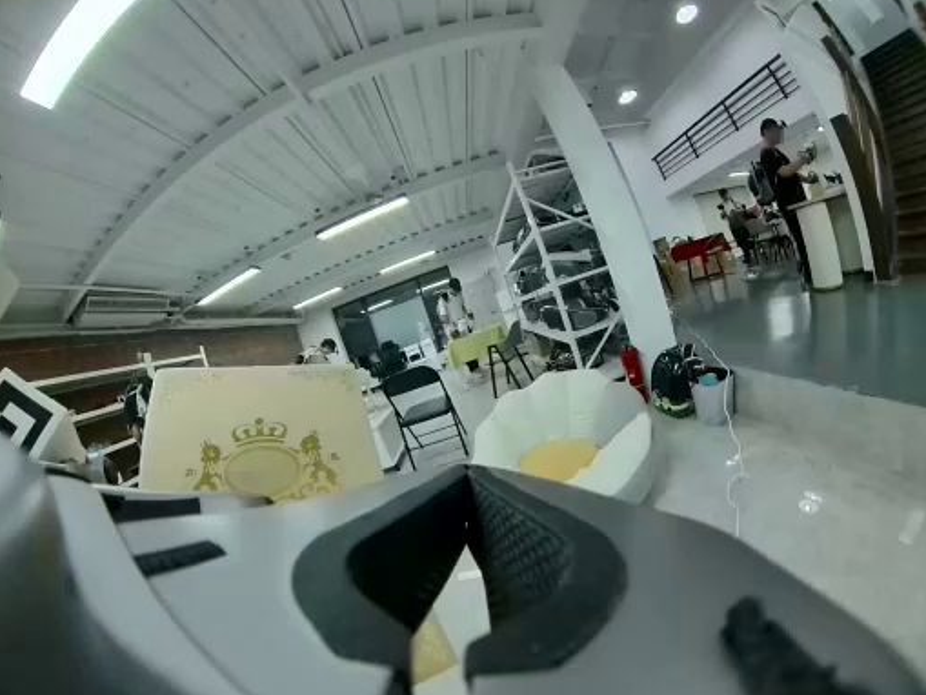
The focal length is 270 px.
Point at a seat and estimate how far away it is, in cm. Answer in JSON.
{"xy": [422, 377], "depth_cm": 203.6}
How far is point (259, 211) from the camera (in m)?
2.60
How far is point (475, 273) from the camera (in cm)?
617.9
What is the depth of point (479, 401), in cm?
341.3
